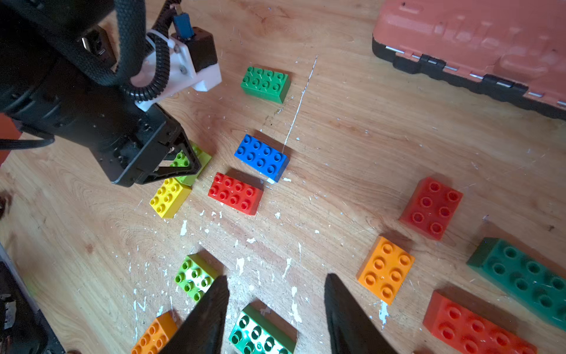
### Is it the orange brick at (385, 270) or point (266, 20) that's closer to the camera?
The orange brick at (385, 270)

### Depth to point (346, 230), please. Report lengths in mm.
Around 222mm

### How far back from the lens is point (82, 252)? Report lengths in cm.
Around 31.8cm

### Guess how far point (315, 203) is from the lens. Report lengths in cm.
Around 23.8cm

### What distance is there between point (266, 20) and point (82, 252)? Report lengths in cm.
Around 45.8cm

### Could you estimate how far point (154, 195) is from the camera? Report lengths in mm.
Around 305mm

